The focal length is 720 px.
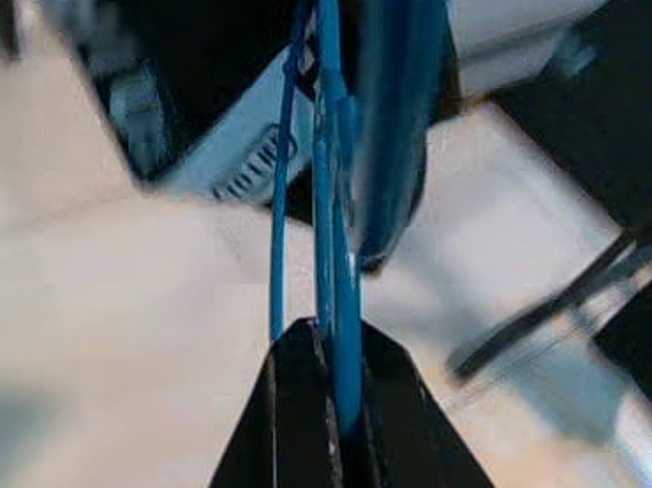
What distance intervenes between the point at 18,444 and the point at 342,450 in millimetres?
869

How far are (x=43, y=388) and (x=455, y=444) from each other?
884 millimetres

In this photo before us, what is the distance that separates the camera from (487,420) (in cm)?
98.9

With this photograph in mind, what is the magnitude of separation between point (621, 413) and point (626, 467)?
0.081 meters

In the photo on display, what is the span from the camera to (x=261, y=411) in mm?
79

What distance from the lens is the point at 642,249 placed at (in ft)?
3.283

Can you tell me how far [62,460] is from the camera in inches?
32.70

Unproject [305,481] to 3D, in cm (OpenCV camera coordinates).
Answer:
(-0.2, 2.3, 6.8)

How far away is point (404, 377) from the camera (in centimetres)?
8.4

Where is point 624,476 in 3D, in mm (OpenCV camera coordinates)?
(401, 314, 989)

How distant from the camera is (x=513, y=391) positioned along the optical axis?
3.365 ft

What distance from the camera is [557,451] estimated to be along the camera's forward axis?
0.987 m

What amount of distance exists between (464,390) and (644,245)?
1.049 ft

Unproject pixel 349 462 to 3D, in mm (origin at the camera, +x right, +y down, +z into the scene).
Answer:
(2, 23, 74)

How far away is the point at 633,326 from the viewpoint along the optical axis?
0.855 meters

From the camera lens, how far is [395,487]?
0.228 ft
